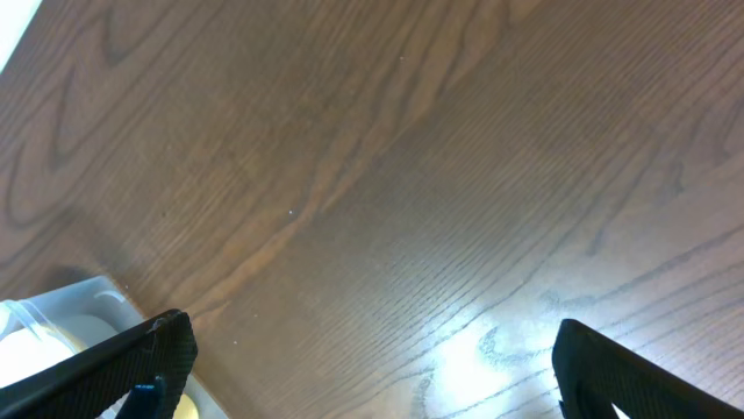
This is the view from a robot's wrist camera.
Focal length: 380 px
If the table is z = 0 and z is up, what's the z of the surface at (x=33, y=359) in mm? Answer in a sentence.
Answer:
It's 66 mm up.
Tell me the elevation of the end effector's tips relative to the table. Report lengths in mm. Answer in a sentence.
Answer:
The tips are 239 mm up.
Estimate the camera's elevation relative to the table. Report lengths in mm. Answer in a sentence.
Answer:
The camera is at 324 mm.
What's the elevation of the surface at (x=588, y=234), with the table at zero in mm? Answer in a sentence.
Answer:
Its height is 0 mm.
